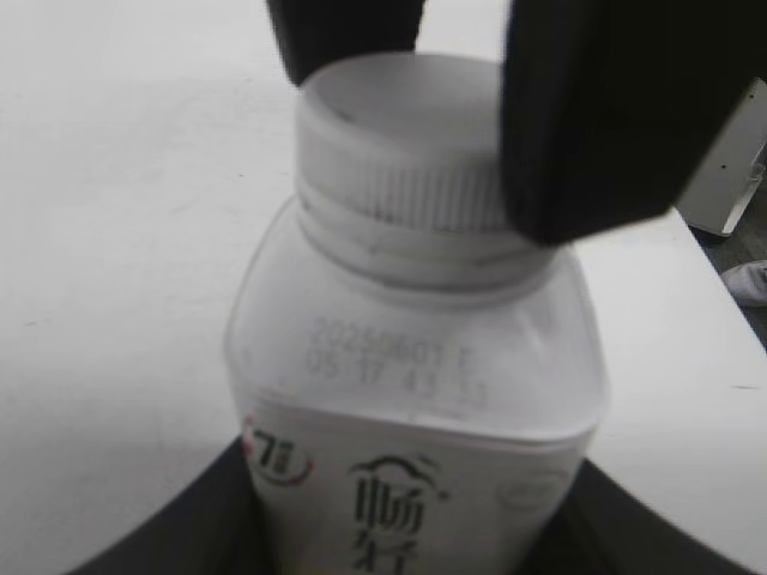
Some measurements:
Query: What's the distance from the claw tips to the bottle located at (x=414, y=356) (centimetres)?
Result: From the end effector fingertips to the bottle located at (x=414, y=356) it is 5.2 centimetres.
